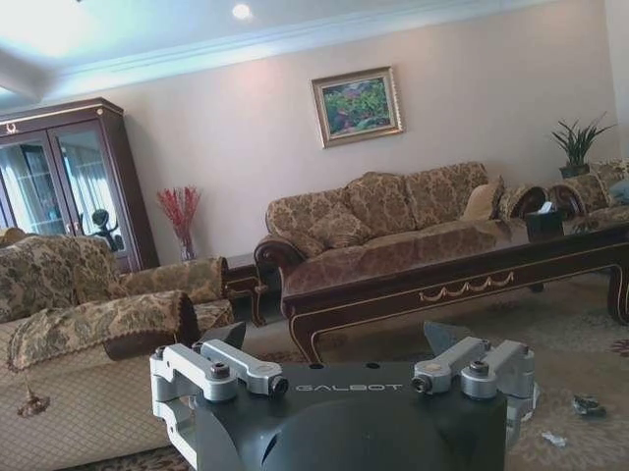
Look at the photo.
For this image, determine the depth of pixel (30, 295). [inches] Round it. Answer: 62
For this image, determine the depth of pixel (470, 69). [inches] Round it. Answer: 148
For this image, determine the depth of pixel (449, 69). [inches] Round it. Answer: 148
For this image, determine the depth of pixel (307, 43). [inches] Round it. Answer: 144
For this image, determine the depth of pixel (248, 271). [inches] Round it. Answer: 118
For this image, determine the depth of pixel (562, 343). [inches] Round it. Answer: 72
